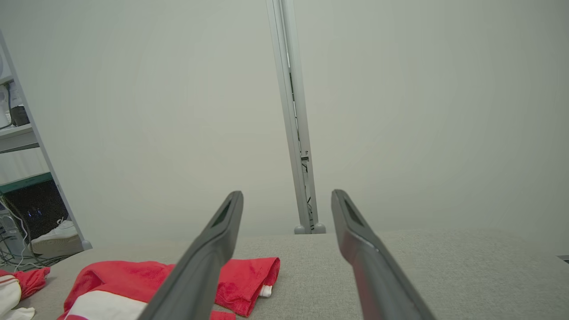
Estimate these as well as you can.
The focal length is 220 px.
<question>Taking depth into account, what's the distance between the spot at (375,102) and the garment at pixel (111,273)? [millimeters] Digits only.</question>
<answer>677</answer>
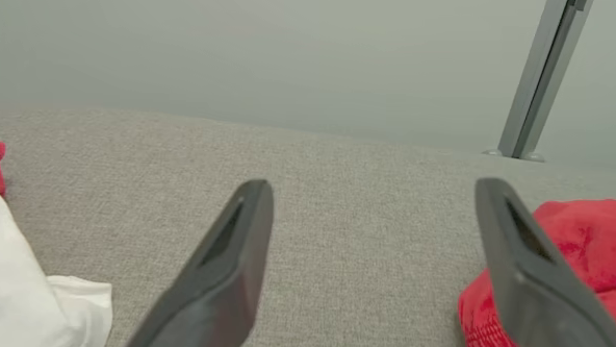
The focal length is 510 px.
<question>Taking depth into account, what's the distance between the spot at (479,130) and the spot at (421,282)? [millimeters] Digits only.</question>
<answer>512</answer>
